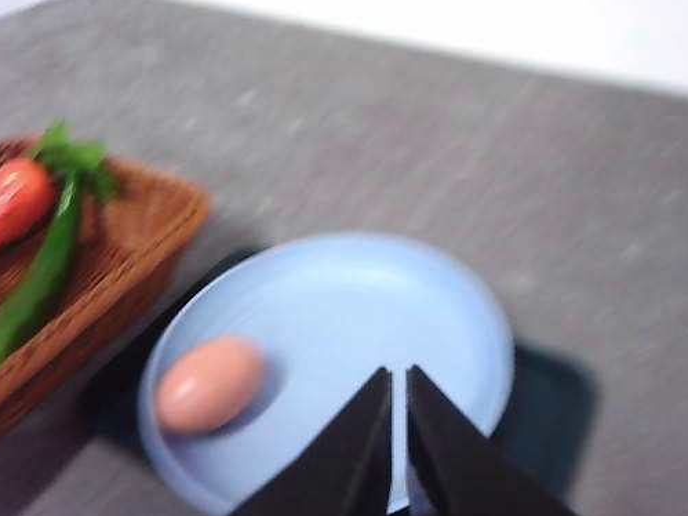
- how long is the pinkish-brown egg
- 62 mm
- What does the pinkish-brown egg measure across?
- 42 mm
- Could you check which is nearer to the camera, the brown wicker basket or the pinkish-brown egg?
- the pinkish-brown egg
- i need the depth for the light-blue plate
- 408 mm
